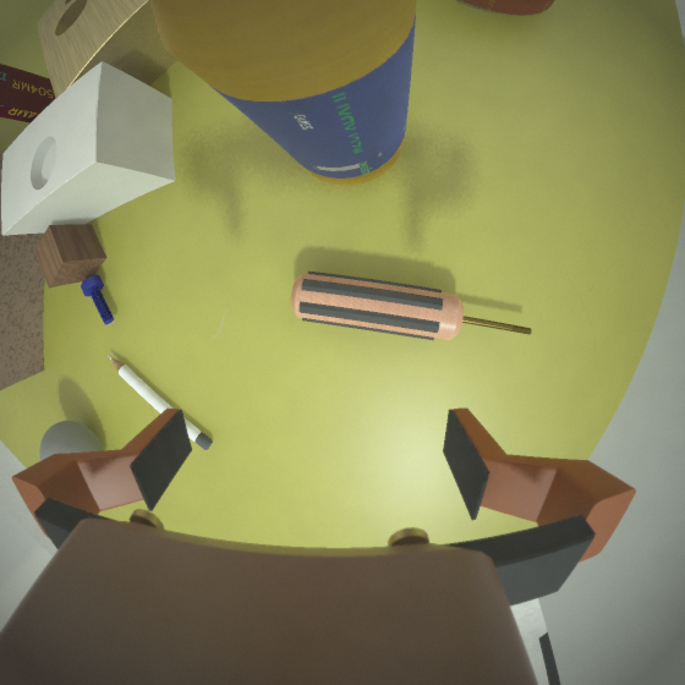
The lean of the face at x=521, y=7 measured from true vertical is 0°.
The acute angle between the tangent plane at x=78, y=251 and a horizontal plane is 90°.
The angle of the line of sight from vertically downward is 17°.
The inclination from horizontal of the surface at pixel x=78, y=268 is 90°.
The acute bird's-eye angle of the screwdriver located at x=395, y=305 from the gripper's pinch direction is 8°.
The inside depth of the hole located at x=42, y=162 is 0.8 centimetres.
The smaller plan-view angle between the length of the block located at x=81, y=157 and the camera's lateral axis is 8°.
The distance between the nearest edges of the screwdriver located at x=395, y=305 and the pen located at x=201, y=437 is 10.1 centimetres.
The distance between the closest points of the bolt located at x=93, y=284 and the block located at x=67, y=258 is 0.5 centimetres.
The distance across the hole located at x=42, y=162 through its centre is 2.8 centimetres.
